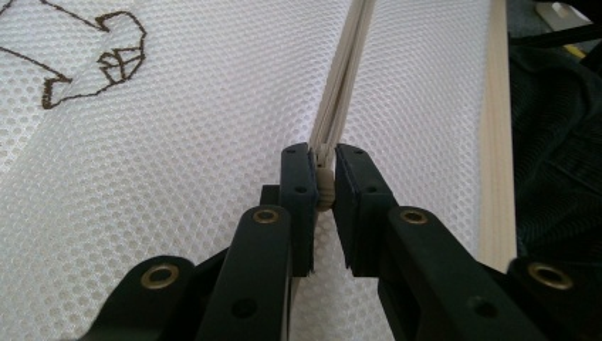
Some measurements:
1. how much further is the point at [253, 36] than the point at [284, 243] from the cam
roughly 10.1 centimetres
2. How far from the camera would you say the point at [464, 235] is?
roughly 14.6 centimetres
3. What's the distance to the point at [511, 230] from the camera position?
roughly 15.2 centimetres
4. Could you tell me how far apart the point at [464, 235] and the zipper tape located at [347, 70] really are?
roughly 10.3 centimetres
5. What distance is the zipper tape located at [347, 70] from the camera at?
roughly 16.9 centimetres
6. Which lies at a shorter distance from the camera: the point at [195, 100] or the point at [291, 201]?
the point at [291, 201]
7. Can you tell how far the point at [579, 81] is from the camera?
roughly 20.8 centimetres
